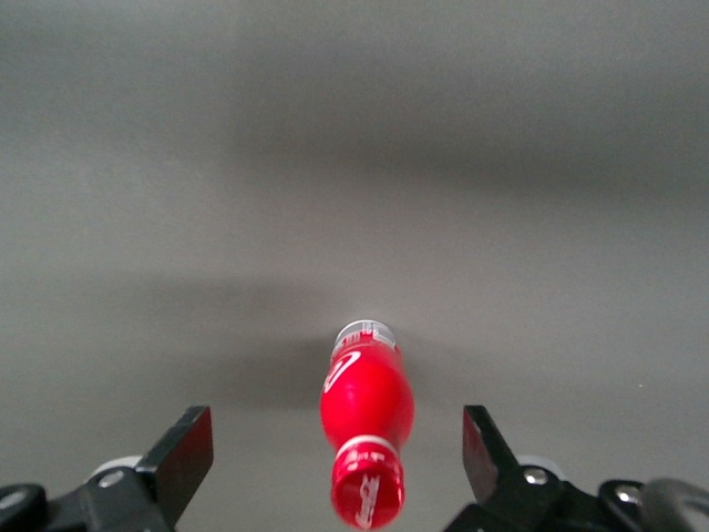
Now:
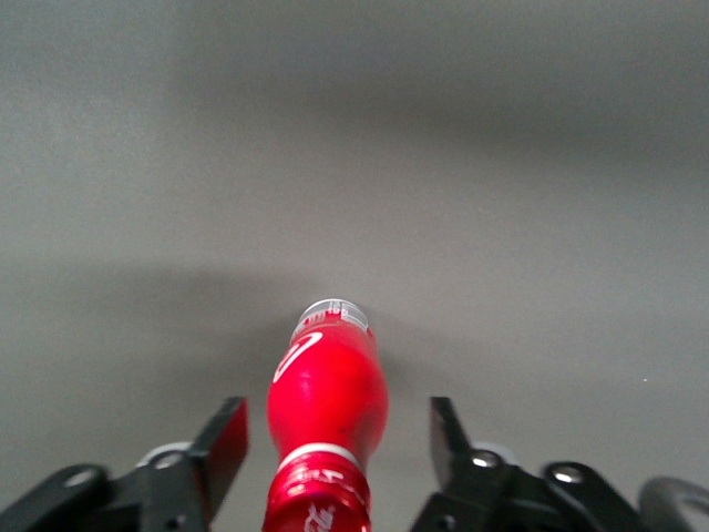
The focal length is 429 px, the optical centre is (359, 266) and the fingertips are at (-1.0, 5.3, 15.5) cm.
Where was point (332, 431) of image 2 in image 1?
[373, 427]
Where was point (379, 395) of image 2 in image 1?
[407, 399]
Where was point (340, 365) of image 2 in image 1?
[376, 377]
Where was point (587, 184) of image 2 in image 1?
[582, 217]
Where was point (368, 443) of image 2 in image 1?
[400, 436]
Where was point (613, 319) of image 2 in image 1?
[610, 331]
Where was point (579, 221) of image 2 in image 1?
[576, 248]
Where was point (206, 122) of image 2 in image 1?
[257, 174]
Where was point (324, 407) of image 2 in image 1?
[366, 409]
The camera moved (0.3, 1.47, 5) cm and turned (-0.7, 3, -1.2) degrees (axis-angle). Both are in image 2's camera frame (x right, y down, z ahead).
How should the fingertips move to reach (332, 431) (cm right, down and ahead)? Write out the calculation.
Match in image 1: (373, 427)
Lens distortion: small, but the parallax is too slight for a reliable depth
Depth ≈ 13.5 cm
Right of the camera = (x − centre x) × depth ÷ focal length = (332 − 359) × 13.5 ÷ 429 = -0.8 cm
Down from the camera = (y − centre y) × depth ÷ focal length = (431 − 266) × 13.5 ÷ 429 = 5.2 cm
From the fingertips = (right, down, depth) − fingertips = (-0.8, 5.2, 13.5) − (-1.0, 5.3, 15.5) = (0.2, -0.1, -2.0) cm
Would the fingertips close on that exact spot? yes
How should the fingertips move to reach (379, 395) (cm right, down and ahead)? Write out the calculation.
Match in image 1: (407, 399)
Lens distortion: small
With the camera's turn undone = (407, 399) rotated by (0.7, -3, 1.2) degrees = (382, 393)
Parallax in x = 382 − 379 = 3 px, too small to triangulate
Depth ≈ 16.4 cm
Right of the camera = (x − centre x) × depth ÷ focal length = (379 − 359) × 16.4 ÷ 429 = 0.8 cm
Down from the camera = (y − centre y) × depth ÷ focal length = (395 − 266) × 16.4 ÷ 429 = 4.9 cm
From the fingertips = (right, down, depth) − fingertips = (0.8, 4.9, 16.4) − (-1.0, 5.3, 15.5) = (1.8, -0.4, 0.9) cm
Would the fingertips close on that exact spot? maybe
